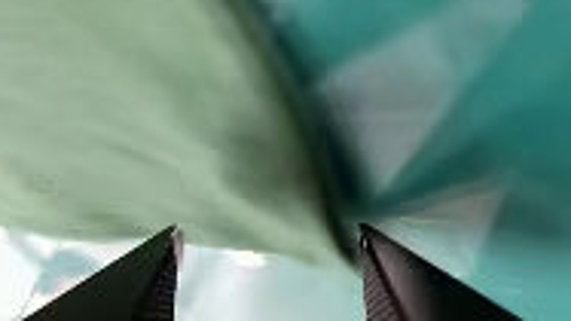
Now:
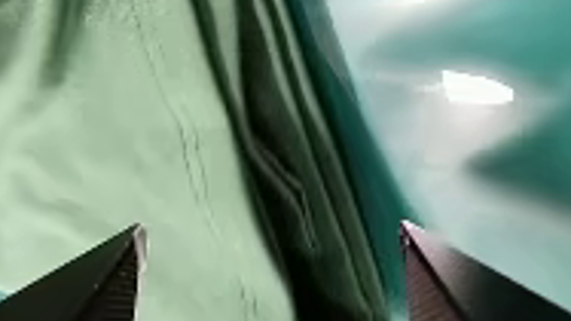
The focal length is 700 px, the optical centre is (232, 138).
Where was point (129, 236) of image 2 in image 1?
on the gripper
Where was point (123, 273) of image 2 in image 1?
on the gripper
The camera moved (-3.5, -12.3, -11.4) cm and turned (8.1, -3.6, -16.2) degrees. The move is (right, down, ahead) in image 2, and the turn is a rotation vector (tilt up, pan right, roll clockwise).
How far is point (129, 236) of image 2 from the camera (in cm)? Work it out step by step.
In image 1: it moves with the camera, so can't triangulate
Depth ≈ 15.8 cm
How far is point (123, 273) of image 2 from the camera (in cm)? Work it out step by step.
In image 1: it moves with the camera, so can't triangulate
Depth ≈ 14.8 cm
